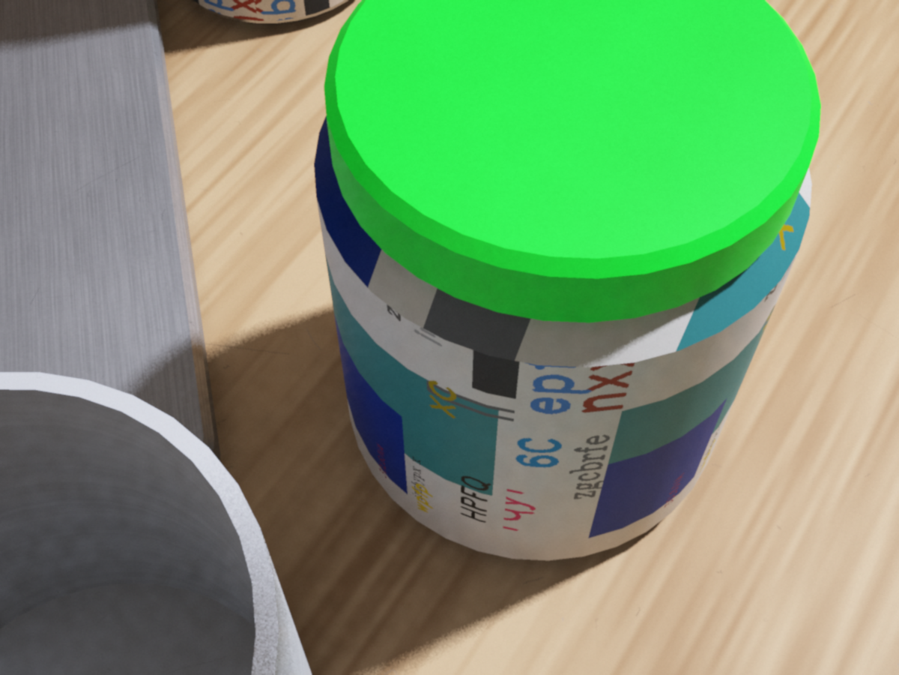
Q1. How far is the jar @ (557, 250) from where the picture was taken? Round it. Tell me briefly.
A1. Looks like 0.15m.

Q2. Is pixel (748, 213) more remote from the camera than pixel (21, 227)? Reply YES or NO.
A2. NO

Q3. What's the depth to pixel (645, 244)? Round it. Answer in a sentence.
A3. The camera is 0.15m from pixel (645, 244).

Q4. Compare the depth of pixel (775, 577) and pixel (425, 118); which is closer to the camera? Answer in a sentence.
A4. I'd say pixel (425, 118).

